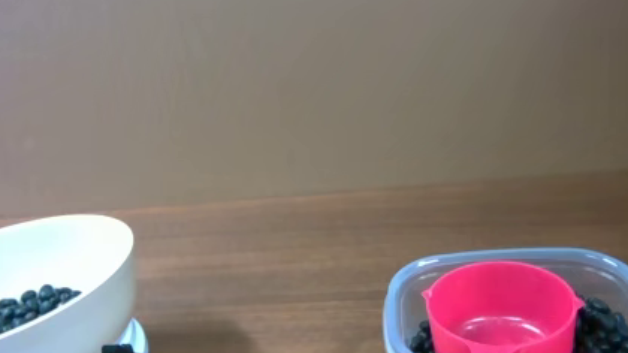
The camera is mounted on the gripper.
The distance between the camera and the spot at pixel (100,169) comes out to 67.3 centimetres.
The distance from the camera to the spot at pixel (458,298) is 31.0 centimetres.
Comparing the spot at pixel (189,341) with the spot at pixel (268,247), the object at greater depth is the spot at pixel (268,247).
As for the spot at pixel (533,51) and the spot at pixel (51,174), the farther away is the spot at pixel (51,174).
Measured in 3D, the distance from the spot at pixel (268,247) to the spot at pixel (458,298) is 26.5 centimetres.
